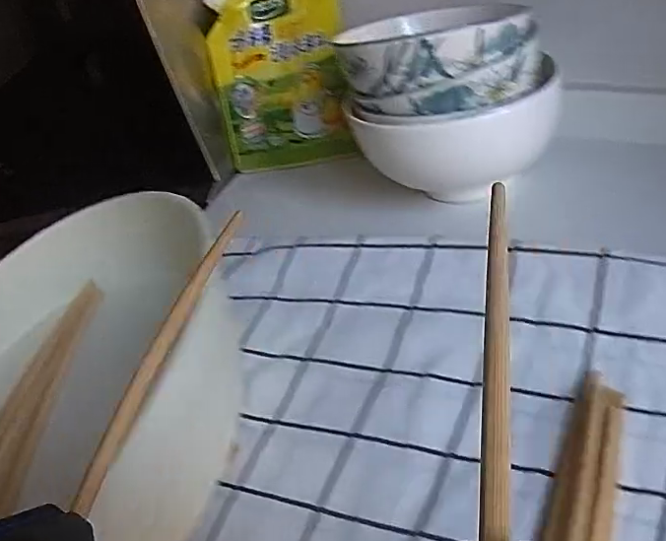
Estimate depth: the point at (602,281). about 10.5 inches
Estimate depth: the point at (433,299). about 12.2 inches
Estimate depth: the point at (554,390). about 9.8 inches
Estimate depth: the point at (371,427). about 10.5 inches
